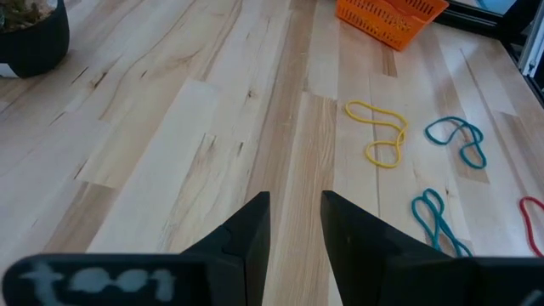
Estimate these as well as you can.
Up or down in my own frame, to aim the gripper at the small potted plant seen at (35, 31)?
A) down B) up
B
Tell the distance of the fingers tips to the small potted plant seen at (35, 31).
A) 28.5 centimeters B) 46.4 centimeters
A
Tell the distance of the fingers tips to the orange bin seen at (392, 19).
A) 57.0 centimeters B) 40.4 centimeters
B
